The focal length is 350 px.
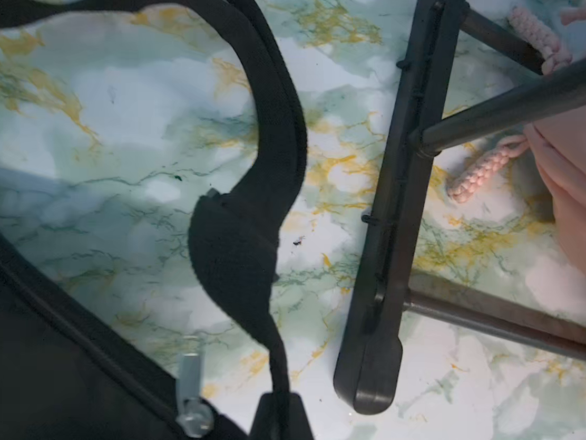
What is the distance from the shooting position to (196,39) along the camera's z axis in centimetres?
20.0

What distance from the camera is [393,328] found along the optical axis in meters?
0.216

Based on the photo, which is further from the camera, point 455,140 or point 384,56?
point 384,56

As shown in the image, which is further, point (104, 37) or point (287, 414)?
point (104, 37)

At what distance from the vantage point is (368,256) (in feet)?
0.745

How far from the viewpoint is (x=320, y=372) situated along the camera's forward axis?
8.83 inches

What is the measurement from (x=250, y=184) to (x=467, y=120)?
119 millimetres

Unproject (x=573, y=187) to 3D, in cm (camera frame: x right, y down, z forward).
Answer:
(15.4, -1.7, 20.5)

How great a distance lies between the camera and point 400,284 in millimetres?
218

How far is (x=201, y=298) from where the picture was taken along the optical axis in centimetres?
19.8

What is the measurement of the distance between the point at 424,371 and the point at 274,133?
18.2 cm

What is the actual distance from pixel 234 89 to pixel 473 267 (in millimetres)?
204

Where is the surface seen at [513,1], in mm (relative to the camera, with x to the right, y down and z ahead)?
(174, -162, 288)

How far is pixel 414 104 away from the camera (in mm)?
233

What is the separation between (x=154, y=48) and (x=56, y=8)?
0.050m

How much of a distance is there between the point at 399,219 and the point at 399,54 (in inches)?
4.34

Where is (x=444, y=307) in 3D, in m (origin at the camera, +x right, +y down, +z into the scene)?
(0.098, 0.053, 0.238)

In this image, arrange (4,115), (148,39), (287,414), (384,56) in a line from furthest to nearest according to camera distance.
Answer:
(384,56) → (148,39) → (4,115) → (287,414)

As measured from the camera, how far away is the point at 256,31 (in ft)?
0.667

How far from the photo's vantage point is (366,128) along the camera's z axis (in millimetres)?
237

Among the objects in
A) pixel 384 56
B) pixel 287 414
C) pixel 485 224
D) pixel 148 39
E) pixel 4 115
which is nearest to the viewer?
pixel 287 414

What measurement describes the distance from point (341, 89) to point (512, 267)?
0.594ft

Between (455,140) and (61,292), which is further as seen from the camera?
(455,140)
